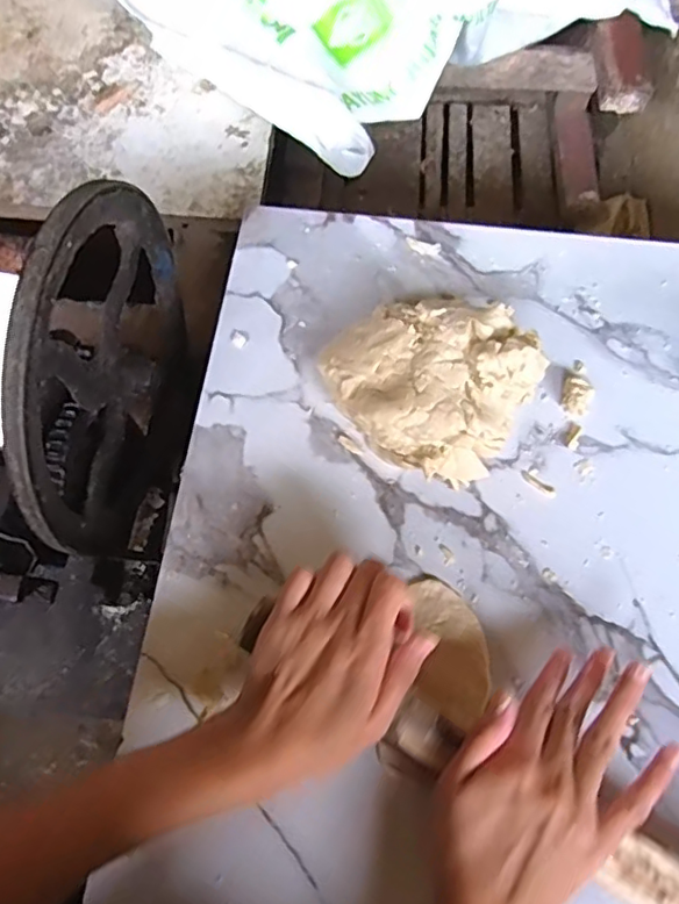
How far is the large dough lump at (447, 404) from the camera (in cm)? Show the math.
Edges: (318, 367), (548, 367)
Actual size ≈ 15.2 cm
Apparent size = 548 - 318 = 230 px
Focal length ≈ 650 px
Distance = focal length × actual size / apparent size = 650 × 15.2 / 230 = 43.0 cm
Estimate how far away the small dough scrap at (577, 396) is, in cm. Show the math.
Edges: (577, 374), (577, 416)
Actual size ≈ 3.0 cm
Apparent size = 416 - 374 = 42 px
Distance = focal length × actual size / apparent size = 650 × 3.0 / 42 = 46.4 cm
